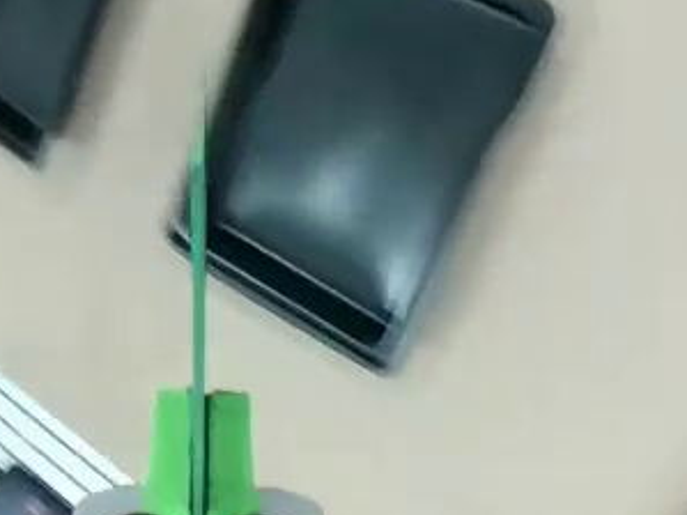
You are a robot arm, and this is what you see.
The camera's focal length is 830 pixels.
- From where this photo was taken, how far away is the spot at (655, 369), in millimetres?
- Close to 375 millimetres.
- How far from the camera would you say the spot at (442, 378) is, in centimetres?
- Roughly 41.8 centimetres.
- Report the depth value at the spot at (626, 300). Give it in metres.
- I'd estimate 0.374 metres.
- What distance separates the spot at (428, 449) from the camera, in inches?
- 16.9 inches from the camera.
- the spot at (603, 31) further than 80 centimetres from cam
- No.
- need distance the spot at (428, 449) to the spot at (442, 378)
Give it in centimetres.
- I get 4.1 centimetres.
